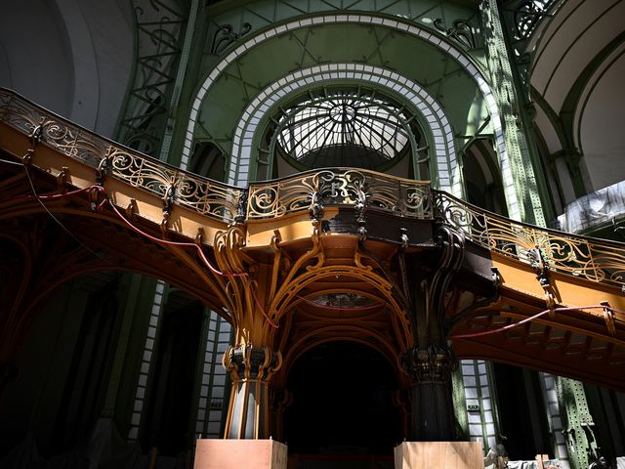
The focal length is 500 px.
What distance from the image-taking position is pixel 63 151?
741 centimetres

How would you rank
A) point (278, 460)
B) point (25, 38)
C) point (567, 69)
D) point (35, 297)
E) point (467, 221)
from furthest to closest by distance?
point (567, 69)
point (25, 38)
point (35, 297)
point (467, 221)
point (278, 460)

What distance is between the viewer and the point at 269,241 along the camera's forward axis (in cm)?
710

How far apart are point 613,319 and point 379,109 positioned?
46.4 feet

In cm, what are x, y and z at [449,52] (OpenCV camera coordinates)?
(381, -506, 1367)

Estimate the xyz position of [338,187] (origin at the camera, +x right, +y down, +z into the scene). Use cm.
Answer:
(38, -70, 732)

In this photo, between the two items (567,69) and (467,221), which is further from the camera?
(567,69)

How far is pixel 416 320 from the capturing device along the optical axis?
6.95 metres

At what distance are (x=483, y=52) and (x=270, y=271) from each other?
31.7 ft

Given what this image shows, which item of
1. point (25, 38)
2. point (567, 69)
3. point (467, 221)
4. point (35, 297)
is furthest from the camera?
point (567, 69)

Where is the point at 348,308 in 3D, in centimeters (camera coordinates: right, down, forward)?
(69, 141, 950)

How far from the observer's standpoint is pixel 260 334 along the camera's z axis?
23.5ft

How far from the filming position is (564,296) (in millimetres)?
6975

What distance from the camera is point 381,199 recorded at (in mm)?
7358

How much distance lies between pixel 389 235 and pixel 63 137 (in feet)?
16.7

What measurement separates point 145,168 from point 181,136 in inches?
208

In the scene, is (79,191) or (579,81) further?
(579,81)

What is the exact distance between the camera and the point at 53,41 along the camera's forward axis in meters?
12.6

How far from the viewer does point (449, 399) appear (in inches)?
255

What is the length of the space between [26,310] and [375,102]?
404 inches

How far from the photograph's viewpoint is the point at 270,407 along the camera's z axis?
32.2 feet

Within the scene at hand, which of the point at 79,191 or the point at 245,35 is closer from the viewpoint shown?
the point at 79,191

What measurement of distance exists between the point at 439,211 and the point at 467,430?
5.19 m
